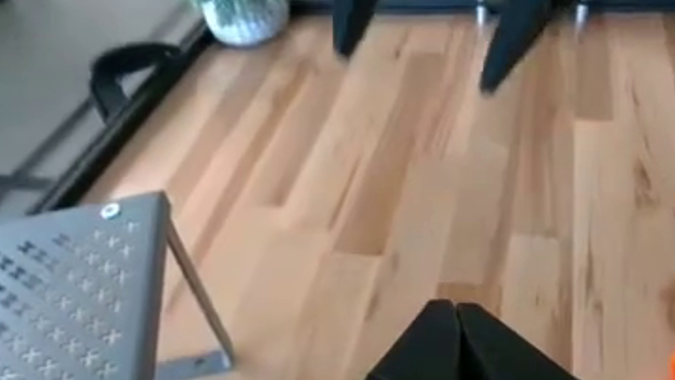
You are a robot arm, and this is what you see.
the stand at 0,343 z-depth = 23.6 centimeters
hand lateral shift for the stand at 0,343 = 16.5 centimeters to the left
